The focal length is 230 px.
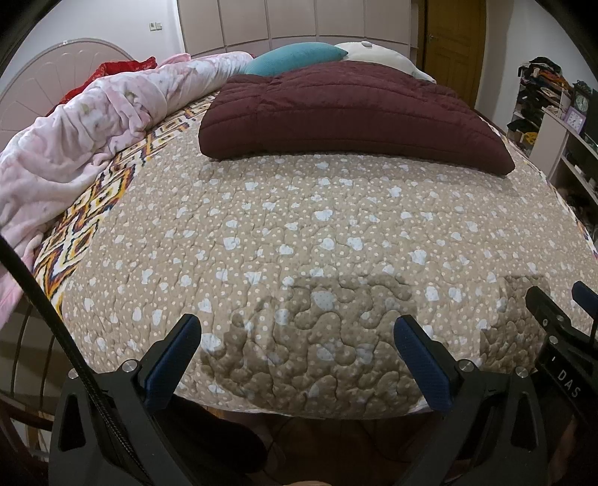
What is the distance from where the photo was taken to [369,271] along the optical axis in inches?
7.05

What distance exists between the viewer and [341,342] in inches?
5.80

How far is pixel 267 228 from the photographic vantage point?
0.722 ft

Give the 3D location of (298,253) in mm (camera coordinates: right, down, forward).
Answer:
(1, 3, 198)

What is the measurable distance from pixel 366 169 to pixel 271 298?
20.8 cm

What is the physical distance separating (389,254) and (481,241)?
11.7 centimetres

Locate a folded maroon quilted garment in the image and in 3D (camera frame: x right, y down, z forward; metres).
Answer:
(348, 108), at (0.064, -0.179, 0.248)

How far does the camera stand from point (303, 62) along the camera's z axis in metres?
0.669

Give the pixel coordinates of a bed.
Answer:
[542, 209]

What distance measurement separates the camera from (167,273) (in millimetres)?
190

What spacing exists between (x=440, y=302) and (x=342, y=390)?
0.334ft

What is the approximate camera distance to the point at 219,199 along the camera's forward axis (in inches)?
10.32

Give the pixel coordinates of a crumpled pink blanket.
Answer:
[86,127]

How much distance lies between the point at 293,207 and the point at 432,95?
400 mm

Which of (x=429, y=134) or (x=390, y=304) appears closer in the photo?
(x=390, y=304)

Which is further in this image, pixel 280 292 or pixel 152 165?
pixel 152 165

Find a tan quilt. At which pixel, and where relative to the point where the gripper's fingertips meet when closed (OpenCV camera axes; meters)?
(299, 224), offset (0.002, -0.059, 0.092)

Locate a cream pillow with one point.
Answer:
(376,55)

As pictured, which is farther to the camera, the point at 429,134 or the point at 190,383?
the point at 429,134

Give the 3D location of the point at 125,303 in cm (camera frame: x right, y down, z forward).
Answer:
(-16.9, 5.2, 17.5)

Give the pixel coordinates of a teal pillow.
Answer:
(295,57)

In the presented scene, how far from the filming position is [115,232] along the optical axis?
241 mm

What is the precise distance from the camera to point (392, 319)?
152mm
